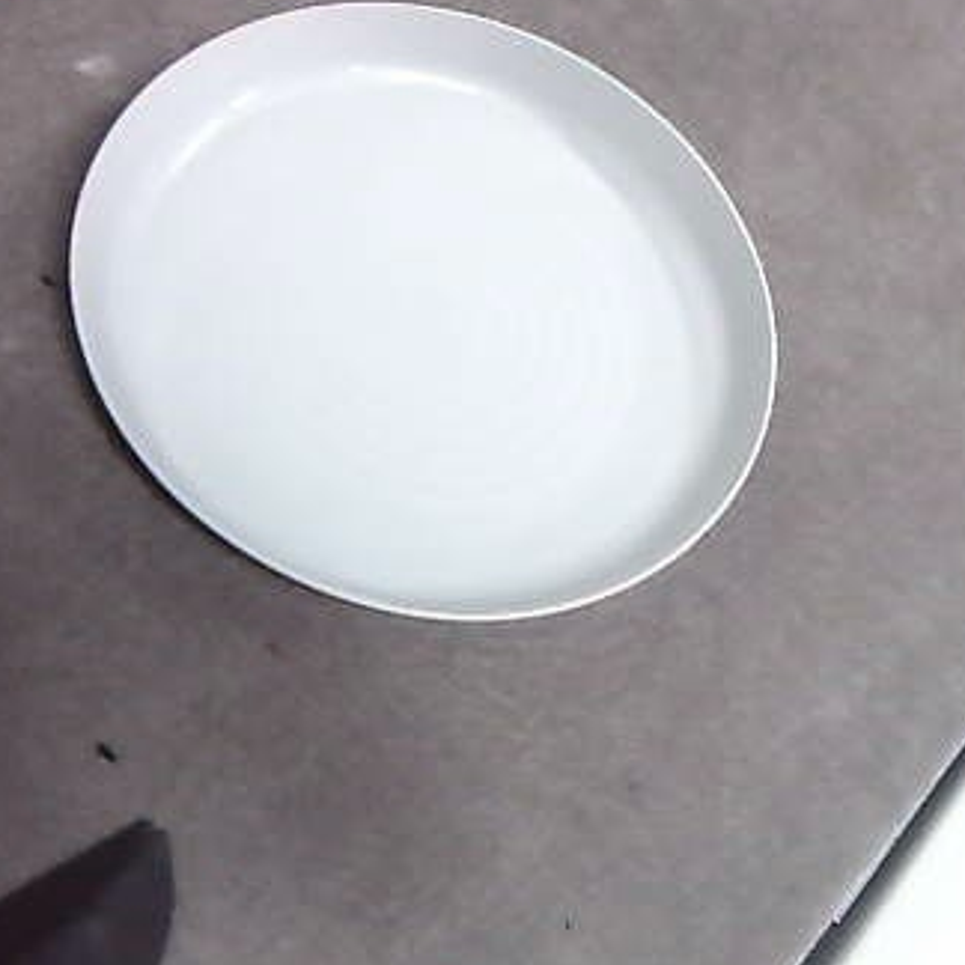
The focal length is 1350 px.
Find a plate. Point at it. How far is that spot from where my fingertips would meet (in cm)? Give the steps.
Where the fingertips would meet: pixel (661, 851), depth ≈ 12.3 cm
Plate: pixel (427, 314), depth ≈ 37.1 cm
Ahead = object depth - fingertip depth = 37.1 - 12.3 = 24.8 cm
Right of the fingertips ≈ -6.2 cm
Down from the fingertips ≈ -8.8 cm
Total distance = √(ahead² + right² + down²) = √(24.8² + (-6.2)² + (-8.8)²) = 27.0 cm
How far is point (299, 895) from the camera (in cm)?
30.7
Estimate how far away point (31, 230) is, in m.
0.35
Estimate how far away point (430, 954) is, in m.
0.31
